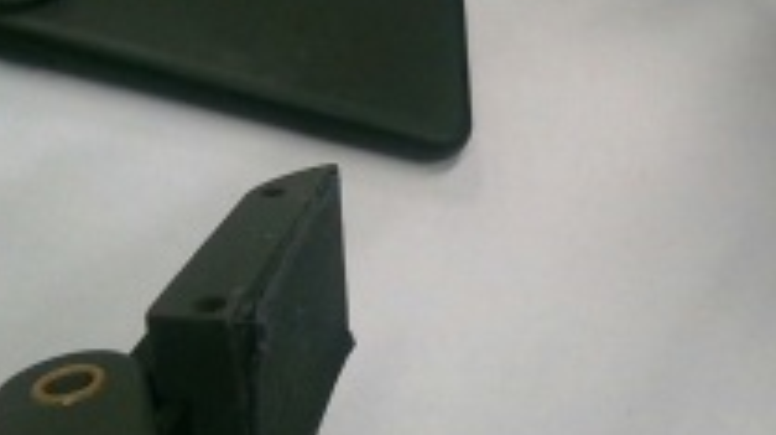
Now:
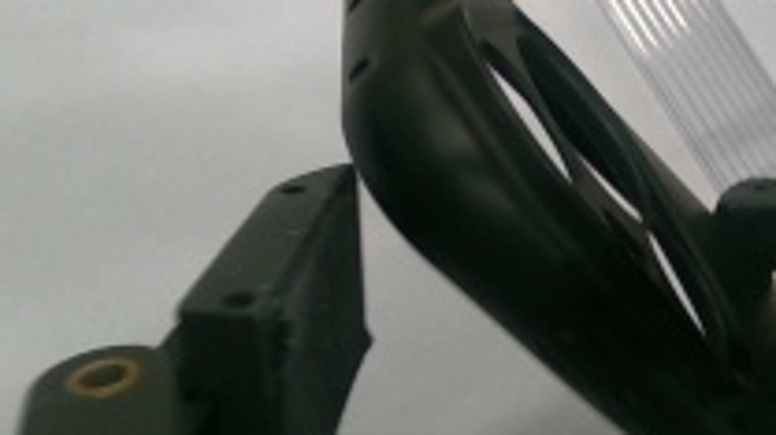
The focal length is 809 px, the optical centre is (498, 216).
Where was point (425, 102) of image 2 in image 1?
moved
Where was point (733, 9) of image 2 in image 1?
out of view
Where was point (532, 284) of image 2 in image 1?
moved
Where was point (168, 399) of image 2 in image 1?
on the gripper
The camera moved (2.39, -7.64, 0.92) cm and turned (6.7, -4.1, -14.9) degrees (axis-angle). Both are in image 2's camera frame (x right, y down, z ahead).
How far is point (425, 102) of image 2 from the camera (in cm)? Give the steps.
Same point in image 1: it moved, so can't triangulate
Depth ≈ 7.8 cm
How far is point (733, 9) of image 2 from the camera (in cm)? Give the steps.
Same point in image 1: out of view, so can't triangulate
Depth ≈ 42.1 cm
